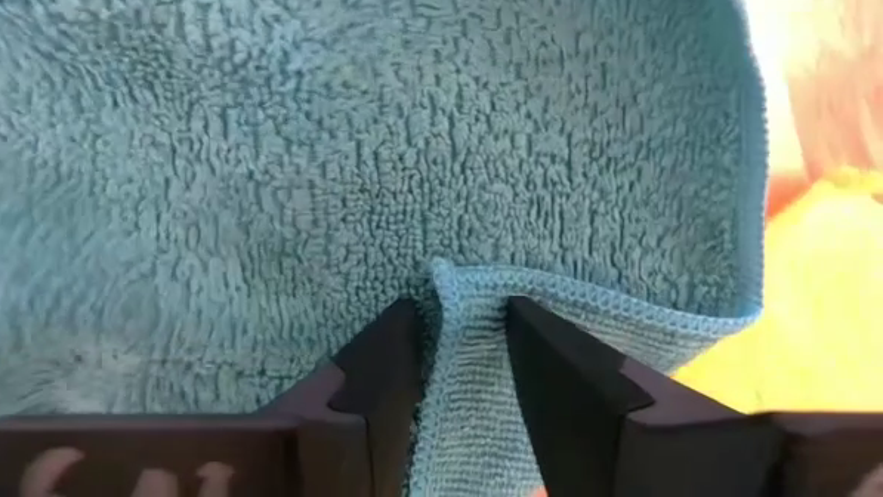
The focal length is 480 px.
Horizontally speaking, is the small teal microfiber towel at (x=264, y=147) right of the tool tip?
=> no
